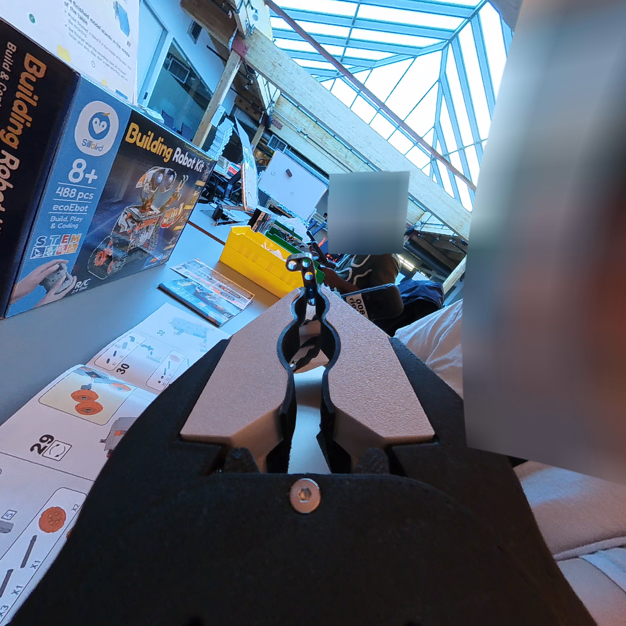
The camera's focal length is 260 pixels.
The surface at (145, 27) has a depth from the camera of 465 cm.
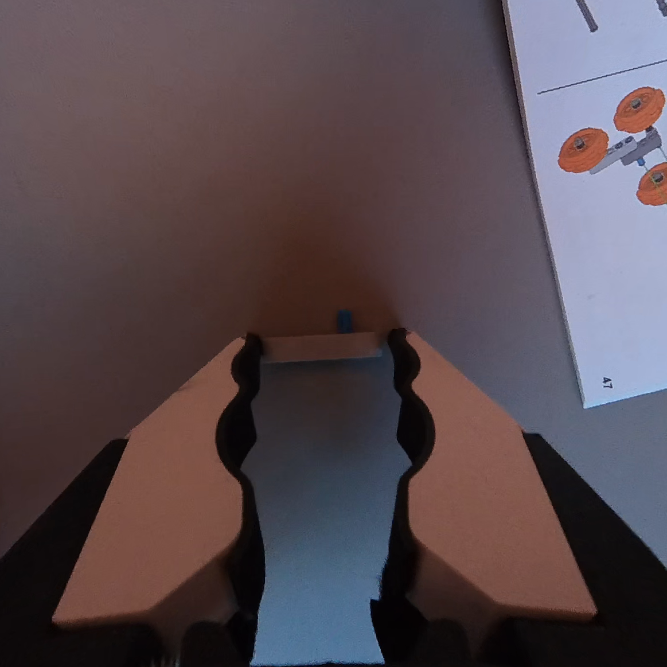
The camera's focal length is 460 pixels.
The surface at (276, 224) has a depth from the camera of 16 cm.
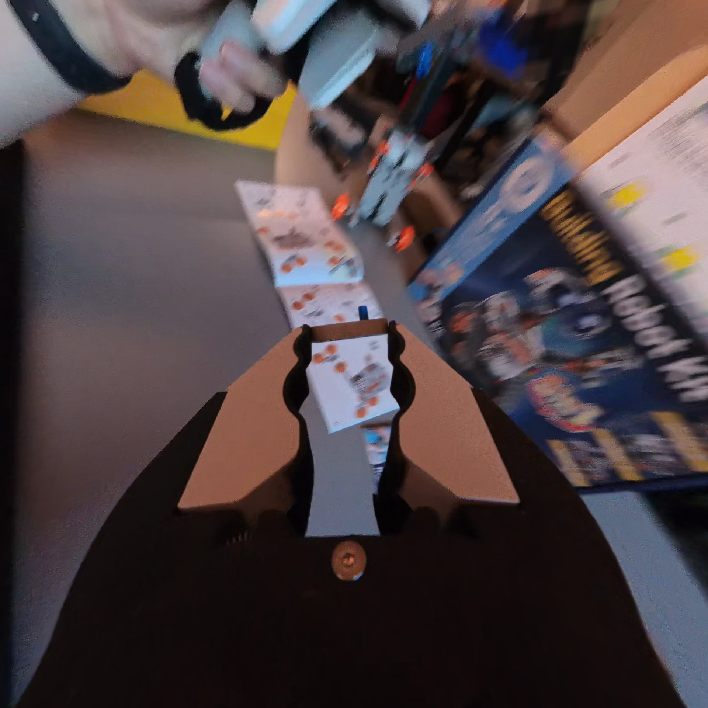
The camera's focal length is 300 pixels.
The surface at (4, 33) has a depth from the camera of 15 cm.
